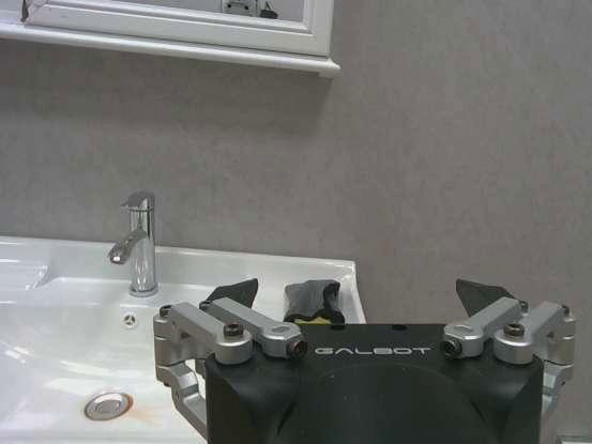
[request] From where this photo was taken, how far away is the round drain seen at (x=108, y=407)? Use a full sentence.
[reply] From where the picture was taken, the round drain seen at (x=108, y=407) is about 0.654 m away.
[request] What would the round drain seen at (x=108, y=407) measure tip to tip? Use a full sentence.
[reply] Measured along its longest side, the round drain seen at (x=108, y=407) is about 0.067 m.
